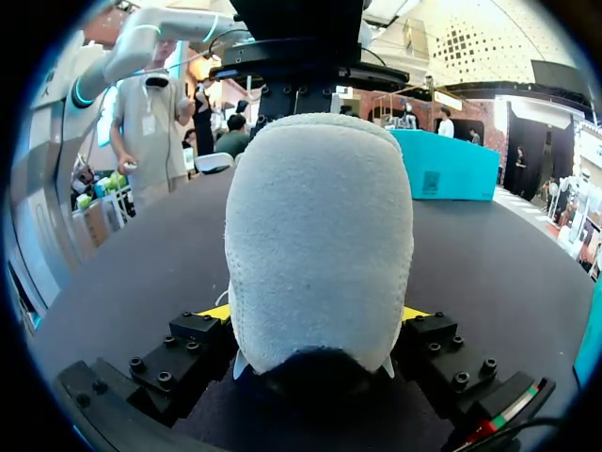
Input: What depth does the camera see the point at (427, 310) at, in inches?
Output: It's roughly 5.2 in from the lens.
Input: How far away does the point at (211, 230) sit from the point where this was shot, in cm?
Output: The camera is 26.4 cm from the point at (211, 230).
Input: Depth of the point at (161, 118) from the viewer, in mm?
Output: Approximately 610 mm.
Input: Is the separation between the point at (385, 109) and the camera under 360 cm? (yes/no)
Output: no
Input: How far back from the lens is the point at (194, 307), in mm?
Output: I'd say 138 mm.
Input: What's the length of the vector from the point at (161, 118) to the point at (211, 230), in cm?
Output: roughly 85.6 cm
